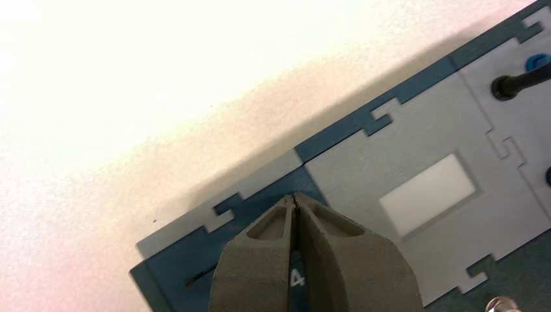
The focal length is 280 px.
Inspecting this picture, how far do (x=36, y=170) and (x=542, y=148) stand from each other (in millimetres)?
359

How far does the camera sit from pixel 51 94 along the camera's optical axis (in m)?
0.238

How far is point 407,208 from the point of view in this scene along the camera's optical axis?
0.152 meters

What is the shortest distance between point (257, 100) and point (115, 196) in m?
0.145

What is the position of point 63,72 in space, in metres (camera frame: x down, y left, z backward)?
(-0.074, 0.181, -0.238)

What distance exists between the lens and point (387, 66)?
0.241m

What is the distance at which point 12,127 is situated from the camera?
23.7cm

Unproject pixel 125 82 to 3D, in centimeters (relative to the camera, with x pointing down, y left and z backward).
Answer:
(-6.5, 12.7, -23.8)

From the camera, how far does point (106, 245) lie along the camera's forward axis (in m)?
0.236

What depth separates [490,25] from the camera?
0.793 feet

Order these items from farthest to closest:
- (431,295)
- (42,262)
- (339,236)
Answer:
(42,262)
(431,295)
(339,236)

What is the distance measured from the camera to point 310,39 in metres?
0.240

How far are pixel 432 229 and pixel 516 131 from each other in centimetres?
7.1

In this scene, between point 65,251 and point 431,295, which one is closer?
point 431,295

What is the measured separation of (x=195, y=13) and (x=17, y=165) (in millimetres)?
199

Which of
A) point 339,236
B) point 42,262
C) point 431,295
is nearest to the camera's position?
point 339,236

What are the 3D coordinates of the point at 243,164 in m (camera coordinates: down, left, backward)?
(0.005, 0.026, -0.238)

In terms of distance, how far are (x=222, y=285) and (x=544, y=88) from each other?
19.4 centimetres

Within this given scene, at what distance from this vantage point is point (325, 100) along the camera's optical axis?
24.0 cm

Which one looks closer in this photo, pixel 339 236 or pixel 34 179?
pixel 339 236

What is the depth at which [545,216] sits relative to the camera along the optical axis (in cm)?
15.2

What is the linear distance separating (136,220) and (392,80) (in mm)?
248
